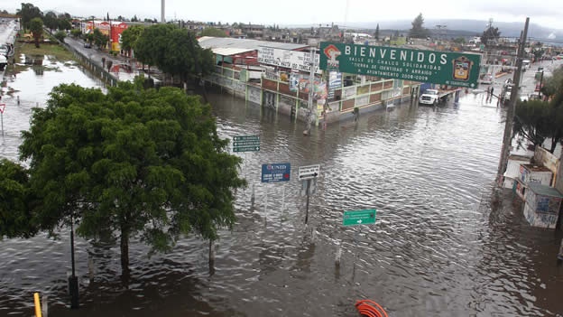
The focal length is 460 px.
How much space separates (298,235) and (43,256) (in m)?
9.16

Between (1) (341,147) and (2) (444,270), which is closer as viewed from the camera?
(2) (444,270)

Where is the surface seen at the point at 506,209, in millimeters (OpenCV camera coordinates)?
(10902, 2447, 22047)

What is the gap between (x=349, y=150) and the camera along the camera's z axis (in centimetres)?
3112

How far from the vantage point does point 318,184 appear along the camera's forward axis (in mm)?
23875

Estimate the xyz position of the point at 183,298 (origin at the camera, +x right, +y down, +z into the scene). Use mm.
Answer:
(-2937, 4195, 13656)

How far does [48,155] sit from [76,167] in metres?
0.73

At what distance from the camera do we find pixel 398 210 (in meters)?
21.0

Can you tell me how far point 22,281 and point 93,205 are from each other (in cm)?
381

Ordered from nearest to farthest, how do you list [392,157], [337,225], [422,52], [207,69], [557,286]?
[557,286], [337,225], [422,52], [392,157], [207,69]

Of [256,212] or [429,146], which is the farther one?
[429,146]

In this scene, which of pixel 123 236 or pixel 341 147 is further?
pixel 341 147

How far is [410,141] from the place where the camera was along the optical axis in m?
34.8

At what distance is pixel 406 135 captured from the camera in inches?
1453

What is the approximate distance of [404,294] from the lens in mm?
14352

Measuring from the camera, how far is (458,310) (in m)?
13.8

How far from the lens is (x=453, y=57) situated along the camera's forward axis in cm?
2286

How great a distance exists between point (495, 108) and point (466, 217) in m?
37.9

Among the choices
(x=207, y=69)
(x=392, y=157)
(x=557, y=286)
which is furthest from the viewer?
(x=207, y=69)

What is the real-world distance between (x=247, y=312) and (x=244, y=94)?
37.0 meters

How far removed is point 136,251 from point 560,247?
1575 cm

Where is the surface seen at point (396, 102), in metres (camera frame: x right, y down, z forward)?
(13.35, -6.49, 52.84)

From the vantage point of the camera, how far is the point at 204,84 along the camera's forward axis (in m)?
53.8
